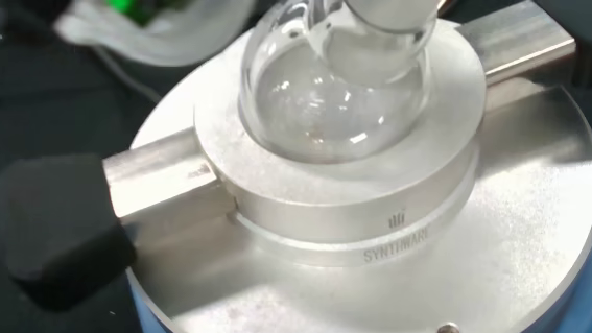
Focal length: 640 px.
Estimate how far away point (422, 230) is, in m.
0.17
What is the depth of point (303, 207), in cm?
15.6
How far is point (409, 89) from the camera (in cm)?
16.1
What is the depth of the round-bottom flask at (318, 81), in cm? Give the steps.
Physical size: about 5.1 cm
Edge pixels: (241, 81), (431, 81)
Size in the image = 431 - 241 = 190 px
Depth = focal length * physical size / size in the image = 640 * 5.1 / 190 = 17.2 cm
